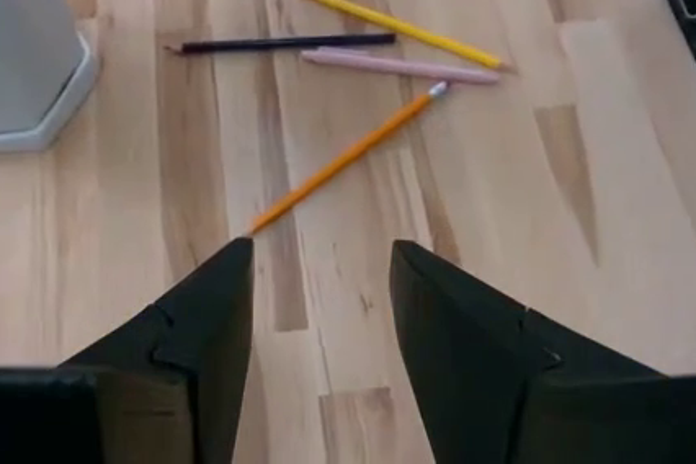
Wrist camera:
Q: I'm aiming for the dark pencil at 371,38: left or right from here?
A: right
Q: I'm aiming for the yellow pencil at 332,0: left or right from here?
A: right
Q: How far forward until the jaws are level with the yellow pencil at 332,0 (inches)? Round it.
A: 13 inches
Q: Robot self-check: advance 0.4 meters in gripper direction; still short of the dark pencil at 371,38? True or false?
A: false
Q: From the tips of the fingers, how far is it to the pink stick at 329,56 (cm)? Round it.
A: 31 centimeters
